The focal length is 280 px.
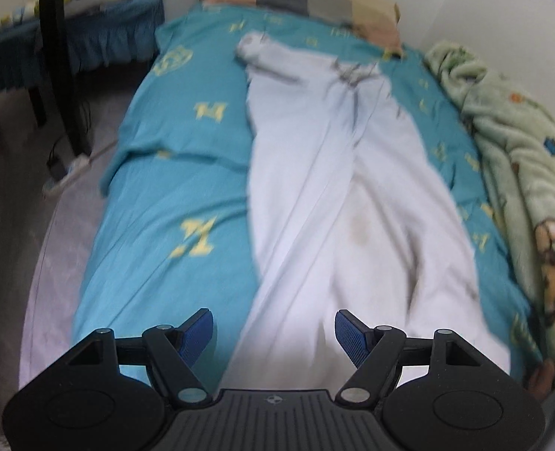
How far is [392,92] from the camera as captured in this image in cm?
55.0

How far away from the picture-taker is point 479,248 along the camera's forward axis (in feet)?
1.09

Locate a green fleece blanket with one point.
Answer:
(514, 167)

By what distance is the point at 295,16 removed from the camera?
690 millimetres

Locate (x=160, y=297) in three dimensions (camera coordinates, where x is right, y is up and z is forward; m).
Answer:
(-0.093, -0.056, 0.200)

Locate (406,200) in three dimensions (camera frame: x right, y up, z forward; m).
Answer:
(0.153, 0.032, 0.307)

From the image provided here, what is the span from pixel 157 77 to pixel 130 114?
0.09m

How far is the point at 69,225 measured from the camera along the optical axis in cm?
60.4

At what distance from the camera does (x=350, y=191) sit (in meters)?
0.29

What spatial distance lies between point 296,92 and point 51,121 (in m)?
1.01

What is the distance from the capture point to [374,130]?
0.36 meters

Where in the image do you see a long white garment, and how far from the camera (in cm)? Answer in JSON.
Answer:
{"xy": [332, 197], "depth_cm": 27.9}

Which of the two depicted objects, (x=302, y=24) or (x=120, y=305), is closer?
(x=120, y=305)

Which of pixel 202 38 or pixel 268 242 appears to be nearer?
pixel 268 242

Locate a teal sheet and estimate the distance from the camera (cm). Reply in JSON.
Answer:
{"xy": [183, 197], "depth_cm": 25.0}

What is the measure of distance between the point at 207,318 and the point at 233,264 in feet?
0.32

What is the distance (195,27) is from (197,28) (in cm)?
1.5

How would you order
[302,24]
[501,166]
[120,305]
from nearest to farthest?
1. [120,305]
2. [501,166]
3. [302,24]

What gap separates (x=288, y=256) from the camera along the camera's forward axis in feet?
0.78

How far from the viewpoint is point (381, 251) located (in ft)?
0.86
